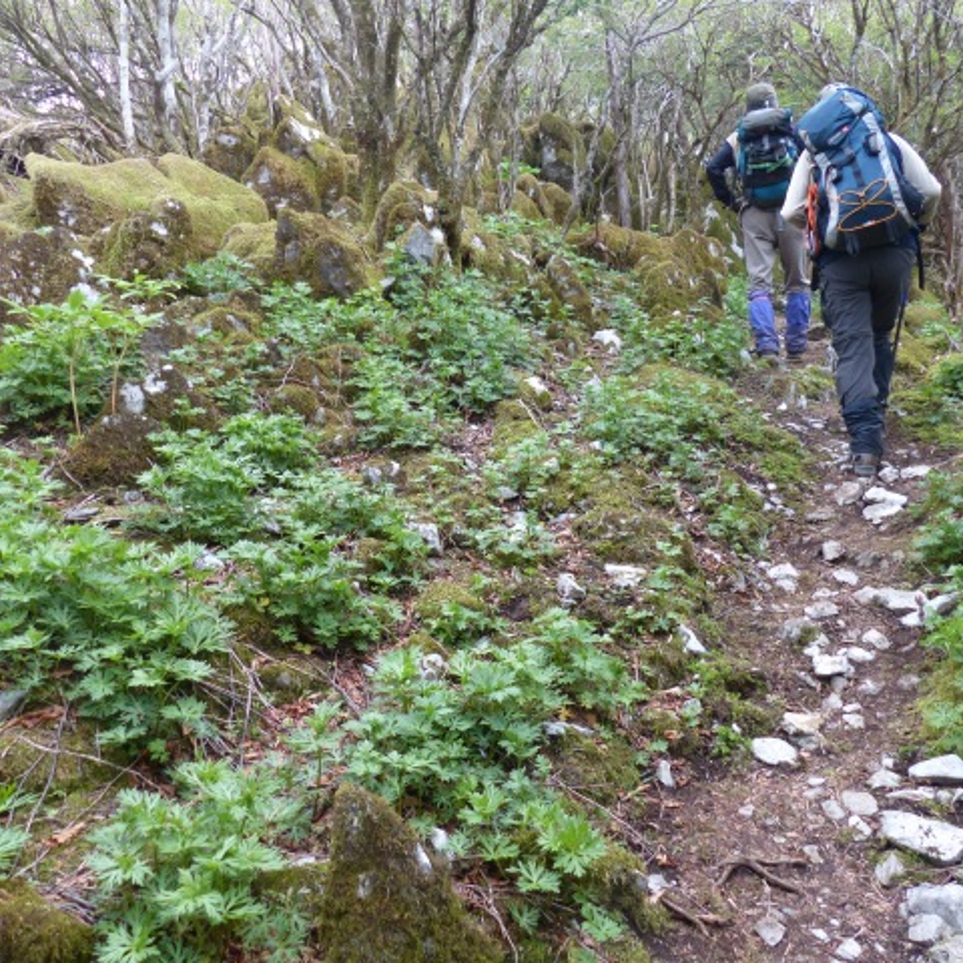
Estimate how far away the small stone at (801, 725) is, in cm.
347.5
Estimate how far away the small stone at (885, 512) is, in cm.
520.7
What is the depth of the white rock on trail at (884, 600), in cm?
420.7
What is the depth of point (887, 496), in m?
5.41
